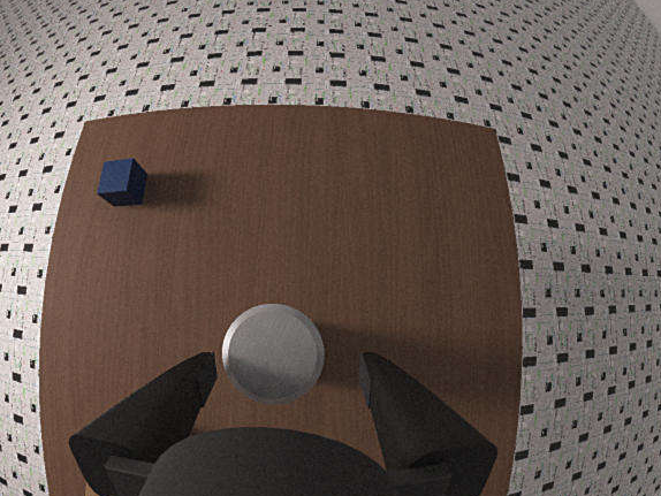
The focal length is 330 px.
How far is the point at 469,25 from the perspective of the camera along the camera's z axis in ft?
4.690

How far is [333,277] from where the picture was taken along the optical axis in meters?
0.307

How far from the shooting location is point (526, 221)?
1134mm

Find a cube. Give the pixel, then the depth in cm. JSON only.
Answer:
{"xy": [122, 182], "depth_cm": 27.6}

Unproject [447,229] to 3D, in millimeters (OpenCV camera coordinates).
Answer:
(121, -20, 330)

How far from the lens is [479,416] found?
0.283 m

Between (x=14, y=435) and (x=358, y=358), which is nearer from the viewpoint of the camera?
(x=358, y=358)

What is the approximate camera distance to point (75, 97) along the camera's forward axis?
3.718ft

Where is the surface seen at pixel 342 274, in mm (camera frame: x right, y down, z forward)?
(11, 24, 308)

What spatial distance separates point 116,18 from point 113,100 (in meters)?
0.724

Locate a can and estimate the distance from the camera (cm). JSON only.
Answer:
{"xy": [273, 353], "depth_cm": 15.8}

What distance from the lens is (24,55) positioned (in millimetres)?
1217

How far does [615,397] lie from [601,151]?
3.938 feet

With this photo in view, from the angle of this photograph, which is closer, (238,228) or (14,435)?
(238,228)

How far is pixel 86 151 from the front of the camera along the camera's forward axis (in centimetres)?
32.2

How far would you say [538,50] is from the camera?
4.794ft

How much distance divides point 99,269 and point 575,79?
2.297m

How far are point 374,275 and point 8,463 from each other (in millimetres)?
1643

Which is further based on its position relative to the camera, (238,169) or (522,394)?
(522,394)
